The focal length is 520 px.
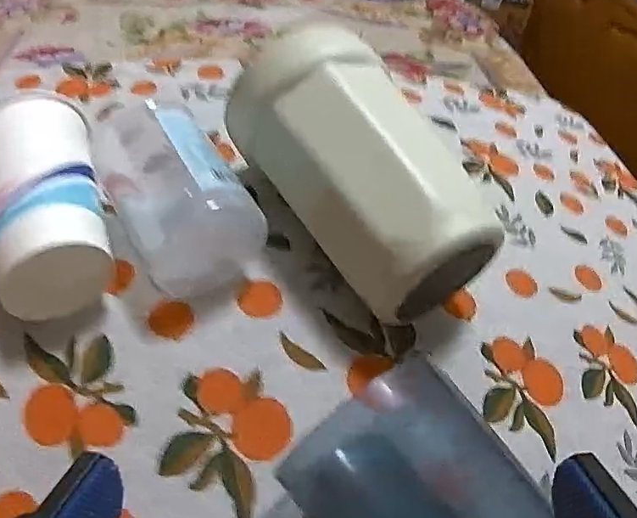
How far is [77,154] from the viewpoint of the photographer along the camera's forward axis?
211mm

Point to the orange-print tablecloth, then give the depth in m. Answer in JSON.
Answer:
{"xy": [192, 415], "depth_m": 0.195}

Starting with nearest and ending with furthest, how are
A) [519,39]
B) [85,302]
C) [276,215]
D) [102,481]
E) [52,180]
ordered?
[102,481] → [52,180] → [85,302] → [276,215] → [519,39]

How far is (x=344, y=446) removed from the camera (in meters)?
0.136

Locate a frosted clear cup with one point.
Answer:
(184, 207)

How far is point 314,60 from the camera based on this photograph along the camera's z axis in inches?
9.16

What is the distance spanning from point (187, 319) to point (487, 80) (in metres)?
1.056

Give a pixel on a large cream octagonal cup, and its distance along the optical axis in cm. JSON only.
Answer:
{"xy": [370, 177], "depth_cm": 21.1}

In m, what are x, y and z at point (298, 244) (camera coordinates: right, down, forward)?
(-0.010, -0.008, 0.269)

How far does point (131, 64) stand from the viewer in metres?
0.363

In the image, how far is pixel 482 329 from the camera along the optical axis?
254 mm

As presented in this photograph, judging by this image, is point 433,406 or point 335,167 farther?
point 335,167

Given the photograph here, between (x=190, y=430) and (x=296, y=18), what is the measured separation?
113.1cm

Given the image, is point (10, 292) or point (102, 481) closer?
point (102, 481)

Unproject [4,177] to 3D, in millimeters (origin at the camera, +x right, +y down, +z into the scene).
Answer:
(-130, -37, 187)

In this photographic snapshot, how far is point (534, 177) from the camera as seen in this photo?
36.4 centimetres

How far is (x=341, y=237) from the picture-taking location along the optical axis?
0.725 feet

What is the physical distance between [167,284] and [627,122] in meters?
1.654

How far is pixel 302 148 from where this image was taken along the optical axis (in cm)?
22.6

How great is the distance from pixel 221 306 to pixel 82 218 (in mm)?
75
